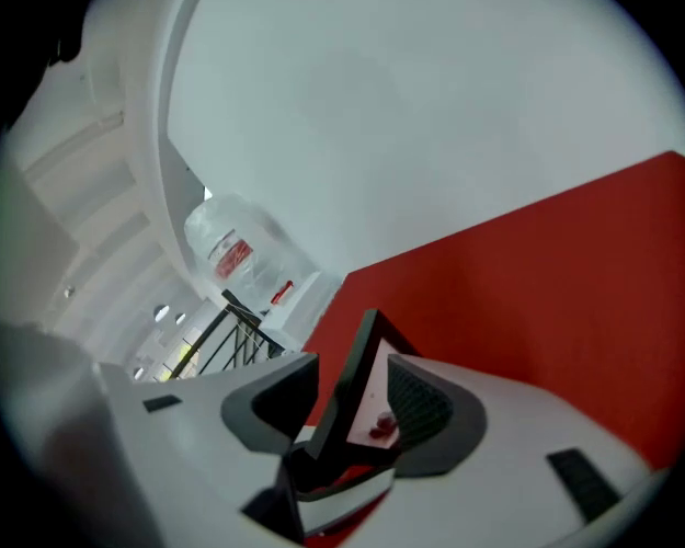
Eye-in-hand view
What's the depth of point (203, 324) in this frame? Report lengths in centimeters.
approximately 331.9 cm

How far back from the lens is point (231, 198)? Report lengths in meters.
approximately 0.518 m

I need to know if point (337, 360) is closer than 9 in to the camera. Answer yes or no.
no

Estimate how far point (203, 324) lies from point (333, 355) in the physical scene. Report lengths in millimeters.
approximately 4642 mm

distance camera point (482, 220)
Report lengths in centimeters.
approximately 31.0 cm

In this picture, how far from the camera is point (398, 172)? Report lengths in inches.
approximately 13.4 in

